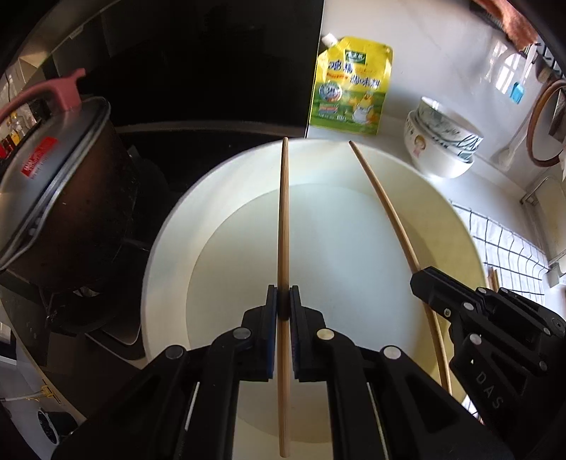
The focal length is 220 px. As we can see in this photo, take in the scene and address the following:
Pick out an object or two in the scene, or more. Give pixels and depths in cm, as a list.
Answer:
- white basin (169, 226): 14.3 cm

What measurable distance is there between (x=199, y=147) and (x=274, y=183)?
167 millimetres

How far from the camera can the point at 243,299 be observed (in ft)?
0.574

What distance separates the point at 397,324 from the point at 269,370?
0.509 feet

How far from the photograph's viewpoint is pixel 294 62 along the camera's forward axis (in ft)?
0.711

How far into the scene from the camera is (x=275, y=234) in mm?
205

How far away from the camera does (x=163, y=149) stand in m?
0.301

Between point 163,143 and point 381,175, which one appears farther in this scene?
point 163,143

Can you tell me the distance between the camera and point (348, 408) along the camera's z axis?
43 millimetres

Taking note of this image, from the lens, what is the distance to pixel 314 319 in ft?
0.291

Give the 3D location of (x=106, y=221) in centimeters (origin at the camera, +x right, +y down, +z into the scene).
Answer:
(-14.2, -1.3, 13.1)

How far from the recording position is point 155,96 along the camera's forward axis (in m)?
0.272

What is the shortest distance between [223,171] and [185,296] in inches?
4.43

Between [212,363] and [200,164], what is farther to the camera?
[200,164]

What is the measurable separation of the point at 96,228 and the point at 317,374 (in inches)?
6.88

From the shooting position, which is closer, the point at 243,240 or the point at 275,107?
the point at 243,240

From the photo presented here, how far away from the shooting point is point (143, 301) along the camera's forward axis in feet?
0.374

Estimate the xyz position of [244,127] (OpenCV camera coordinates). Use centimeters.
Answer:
(-6.3, -18.0, 31.9)
